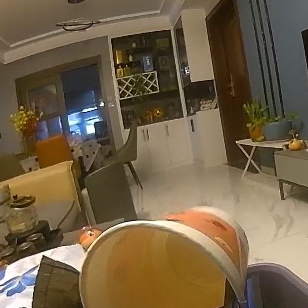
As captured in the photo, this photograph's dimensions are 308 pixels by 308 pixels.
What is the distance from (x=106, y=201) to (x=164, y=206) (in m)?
0.869

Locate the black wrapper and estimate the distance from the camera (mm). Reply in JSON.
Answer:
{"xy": [55, 295], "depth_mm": 160}

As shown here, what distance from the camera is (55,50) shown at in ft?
15.887

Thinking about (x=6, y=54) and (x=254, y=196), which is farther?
(x=6, y=54)

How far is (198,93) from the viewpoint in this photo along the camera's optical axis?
4.556 meters

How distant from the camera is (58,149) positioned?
3.076 metres

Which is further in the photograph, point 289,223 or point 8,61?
point 8,61

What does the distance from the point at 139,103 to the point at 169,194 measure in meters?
2.194

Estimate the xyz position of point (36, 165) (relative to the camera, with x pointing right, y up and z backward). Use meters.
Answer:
(-1.337, -0.077, -3.279)

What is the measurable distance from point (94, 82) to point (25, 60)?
4.373 feet

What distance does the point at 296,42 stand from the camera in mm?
2236

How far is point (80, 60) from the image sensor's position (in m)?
4.913

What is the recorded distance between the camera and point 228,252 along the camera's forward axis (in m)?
0.104

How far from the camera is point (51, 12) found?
149.12 inches

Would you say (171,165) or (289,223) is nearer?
(289,223)

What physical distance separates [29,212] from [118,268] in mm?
1026

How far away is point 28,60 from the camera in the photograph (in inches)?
189.15

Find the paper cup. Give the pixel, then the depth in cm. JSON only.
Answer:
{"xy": [154, 280], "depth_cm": 13.5}

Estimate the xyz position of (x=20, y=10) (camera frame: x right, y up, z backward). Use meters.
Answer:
(-1.835, 1.883, -3.398)
